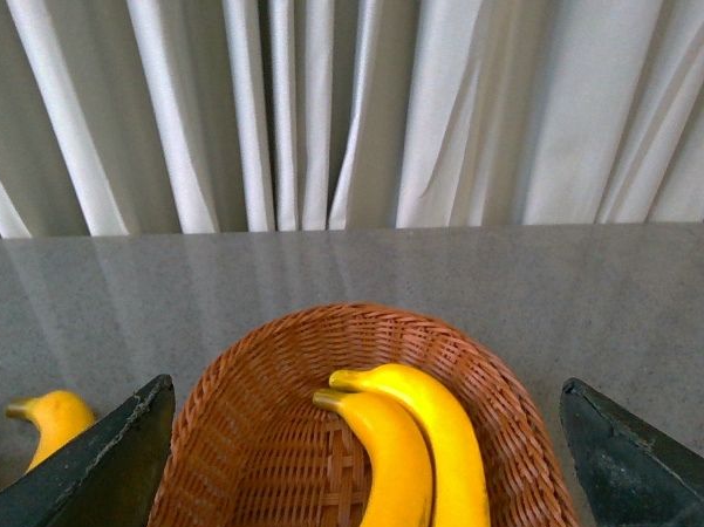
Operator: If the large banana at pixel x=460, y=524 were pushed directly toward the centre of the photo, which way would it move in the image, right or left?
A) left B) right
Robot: A
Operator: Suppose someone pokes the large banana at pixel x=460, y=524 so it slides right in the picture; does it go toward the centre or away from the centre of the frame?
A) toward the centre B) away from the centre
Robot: B
